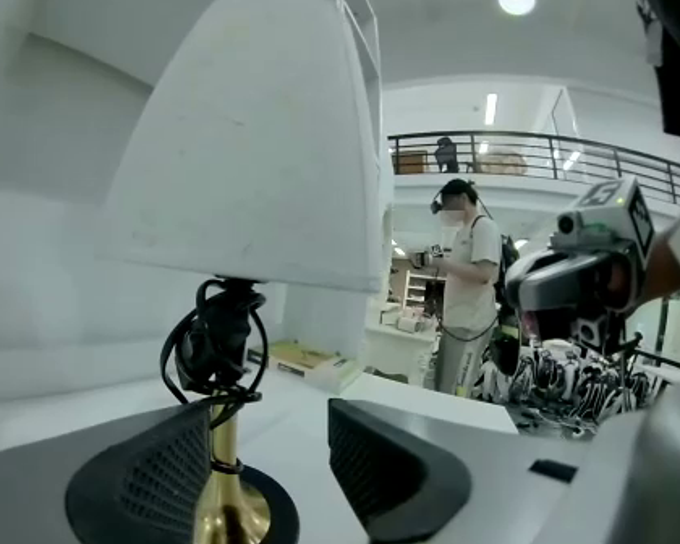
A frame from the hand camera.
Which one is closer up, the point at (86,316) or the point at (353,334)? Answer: point at (86,316)
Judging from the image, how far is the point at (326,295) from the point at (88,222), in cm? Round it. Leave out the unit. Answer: 56
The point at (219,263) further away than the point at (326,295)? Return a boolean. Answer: false
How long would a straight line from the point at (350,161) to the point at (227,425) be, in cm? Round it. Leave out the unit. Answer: 15
